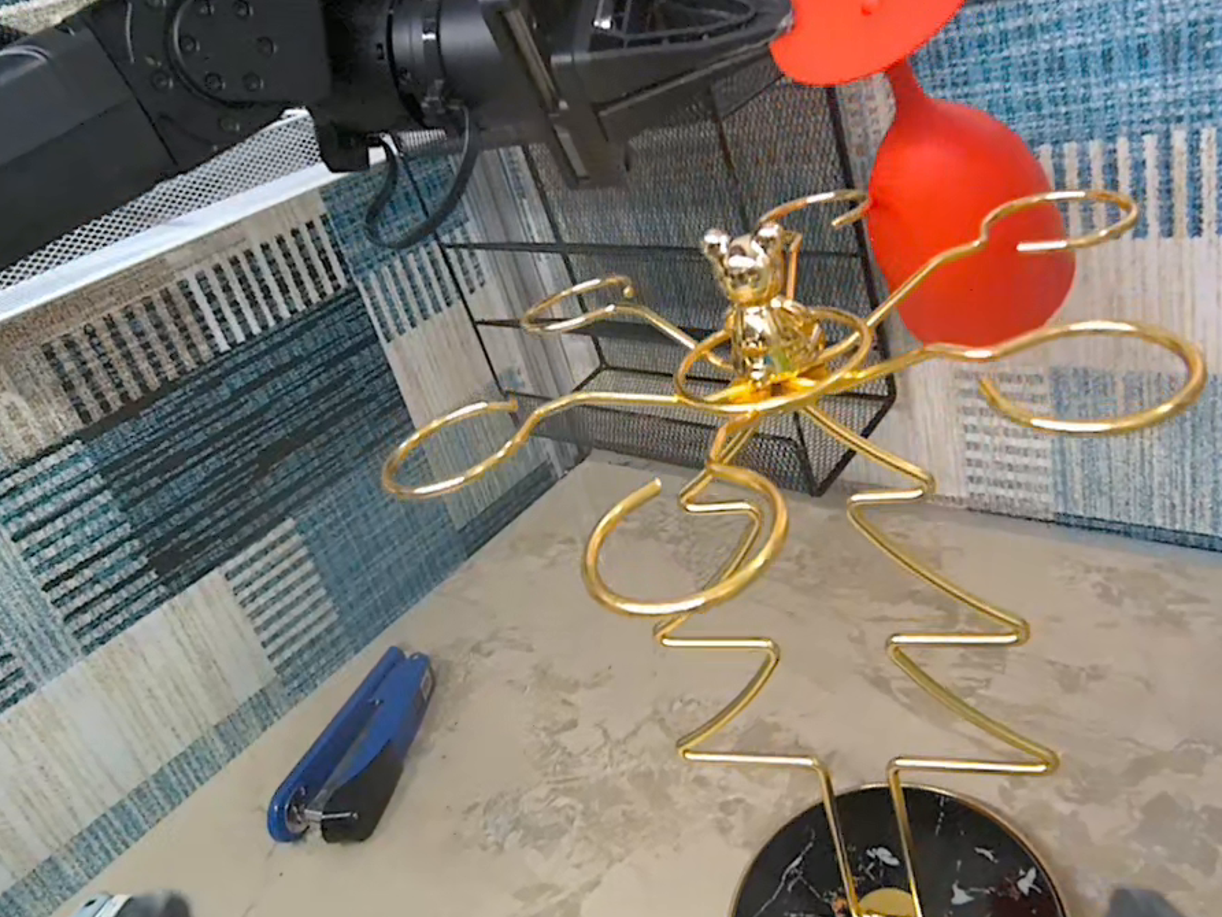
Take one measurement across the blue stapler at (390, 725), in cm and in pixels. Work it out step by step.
Physical size ≈ 13.1 cm
Opposite edges: (311, 828), (434, 670)
Apparent size = sqrt((434 - 311)^2 + (828 - 670)^2) = 200 px
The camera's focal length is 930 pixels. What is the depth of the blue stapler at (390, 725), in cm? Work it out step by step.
Depth = focal length * physical size / apparent size = 930 * 13.1 / 200 = 60.9 cm
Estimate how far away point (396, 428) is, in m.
0.871
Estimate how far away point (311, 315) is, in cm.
80.0
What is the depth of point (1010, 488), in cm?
70.6
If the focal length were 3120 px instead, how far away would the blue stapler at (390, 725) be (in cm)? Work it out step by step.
Depth = focal length * physical size / apparent size = 3120 * 13.1 / 200 = 204.4 cm
